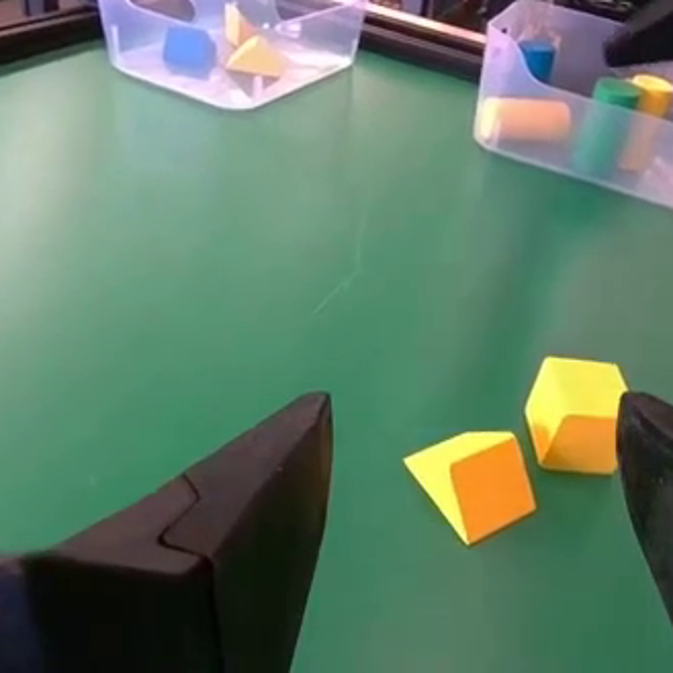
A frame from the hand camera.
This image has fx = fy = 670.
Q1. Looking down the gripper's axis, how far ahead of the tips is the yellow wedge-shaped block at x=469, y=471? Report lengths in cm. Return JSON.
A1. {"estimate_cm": 8.9}

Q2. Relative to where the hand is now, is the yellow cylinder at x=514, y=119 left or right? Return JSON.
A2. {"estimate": "right"}

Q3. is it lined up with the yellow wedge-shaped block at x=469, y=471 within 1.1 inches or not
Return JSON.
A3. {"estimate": false}

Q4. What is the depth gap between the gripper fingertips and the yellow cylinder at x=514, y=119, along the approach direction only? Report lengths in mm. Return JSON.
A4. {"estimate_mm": 384}

